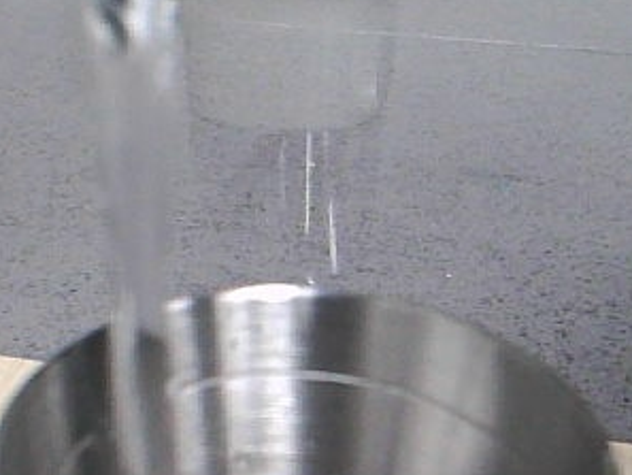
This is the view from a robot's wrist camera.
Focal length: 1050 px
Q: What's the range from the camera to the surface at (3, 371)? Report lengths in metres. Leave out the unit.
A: 0.340
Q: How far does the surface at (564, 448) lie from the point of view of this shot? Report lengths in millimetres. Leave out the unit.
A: 119
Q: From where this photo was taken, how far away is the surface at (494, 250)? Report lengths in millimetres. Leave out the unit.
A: 468
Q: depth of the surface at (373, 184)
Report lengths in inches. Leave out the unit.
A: 20.7
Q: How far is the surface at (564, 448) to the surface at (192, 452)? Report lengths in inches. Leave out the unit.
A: 2.1
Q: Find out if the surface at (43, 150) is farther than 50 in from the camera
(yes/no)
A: No
